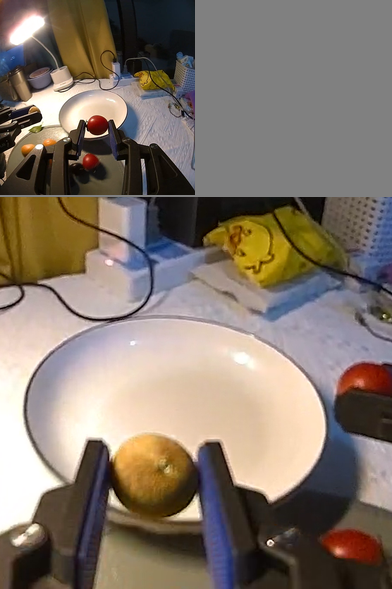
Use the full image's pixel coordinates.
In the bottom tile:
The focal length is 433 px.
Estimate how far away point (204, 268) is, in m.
0.423
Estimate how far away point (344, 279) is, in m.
0.446
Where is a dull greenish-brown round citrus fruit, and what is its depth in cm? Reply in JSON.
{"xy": [155, 475], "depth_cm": 10.6}
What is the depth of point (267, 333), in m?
0.364
